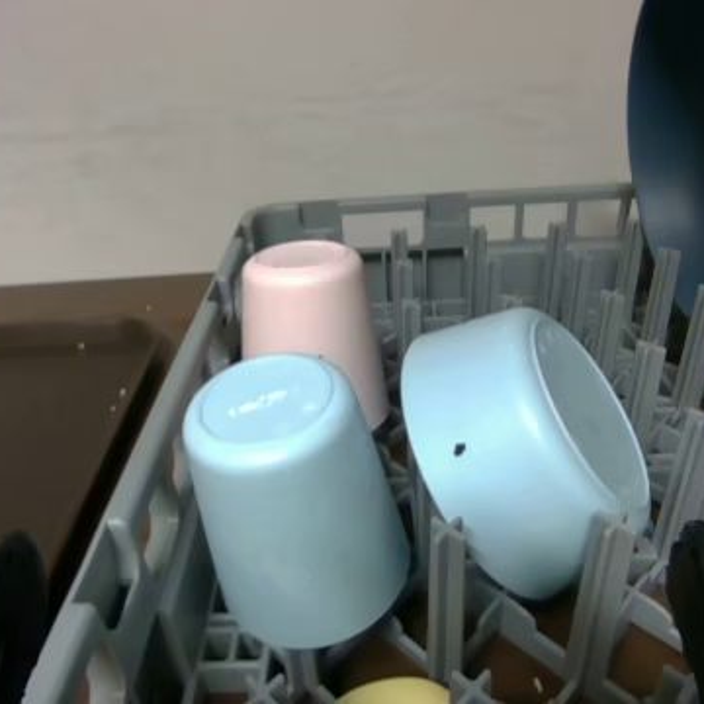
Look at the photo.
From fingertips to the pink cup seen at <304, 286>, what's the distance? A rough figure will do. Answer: about 19 centimeters
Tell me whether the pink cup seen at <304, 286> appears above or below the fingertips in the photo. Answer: above
